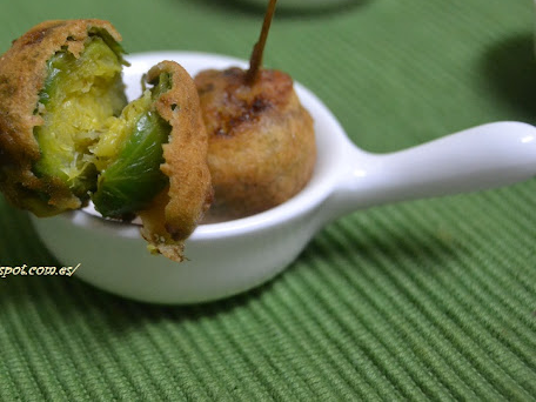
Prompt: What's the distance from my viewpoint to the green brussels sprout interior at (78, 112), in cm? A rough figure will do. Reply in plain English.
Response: The green brussels sprout interior at (78, 112) has a depth from the camera of 21 centimetres.

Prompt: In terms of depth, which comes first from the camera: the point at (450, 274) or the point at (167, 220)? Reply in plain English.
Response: Out of the point at (450, 274) and the point at (167, 220), closest to the camera is the point at (167, 220).

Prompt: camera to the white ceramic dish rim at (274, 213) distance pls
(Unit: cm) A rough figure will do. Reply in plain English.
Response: From the viewpoint of this photo, the white ceramic dish rim at (274, 213) is 21 centimetres away.

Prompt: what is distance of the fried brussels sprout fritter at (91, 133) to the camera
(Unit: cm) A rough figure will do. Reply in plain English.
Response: The depth of the fried brussels sprout fritter at (91, 133) is 21 centimetres.

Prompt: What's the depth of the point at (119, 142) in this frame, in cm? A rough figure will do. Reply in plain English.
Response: Along the camera's viewing axis, the point at (119, 142) is 20 centimetres out.

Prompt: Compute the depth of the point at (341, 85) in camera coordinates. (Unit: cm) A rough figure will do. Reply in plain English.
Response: The estimated depth of the point at (341, 85) from the camera is 30 centimetres.

